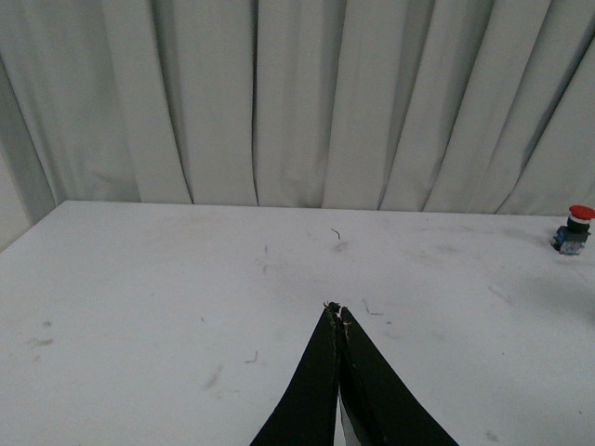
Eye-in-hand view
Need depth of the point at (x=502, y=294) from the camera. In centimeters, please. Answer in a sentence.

The z-distance from the camera to the point at (x=502, y=294) is 51.9 centimeters.

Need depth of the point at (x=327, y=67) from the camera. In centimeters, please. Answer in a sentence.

The z-distance from the camera to the point at (x=327, y=67) is 55.1 centimeters.

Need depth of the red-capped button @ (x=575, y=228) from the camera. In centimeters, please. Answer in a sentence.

The z-distance from the camera to the red-capped button @ (x=575, y=228) is 58.3 centimeters.

